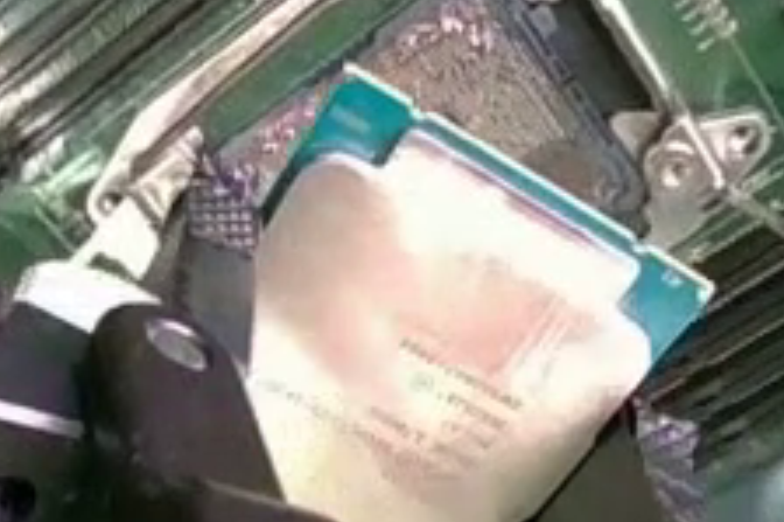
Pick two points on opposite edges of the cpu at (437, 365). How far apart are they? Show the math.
True span ≈ 4.2 cm
Edges: (257, 249), (578, 455)
Apparent span = √((578 - 257)² + (455 - 249)²) = 381 px
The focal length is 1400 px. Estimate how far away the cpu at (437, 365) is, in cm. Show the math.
Distance from the camera = focal length × true span / apparent span = 1400 × 4.2 / 381 = 15.4 cm
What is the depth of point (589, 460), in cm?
15.3
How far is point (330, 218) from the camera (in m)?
0.138
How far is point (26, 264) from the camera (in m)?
0.251
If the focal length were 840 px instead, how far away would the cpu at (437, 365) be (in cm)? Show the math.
Distance from the camera = focal length × true span / apparent span = 840 × 4.2 / 381 = 9.3 cm
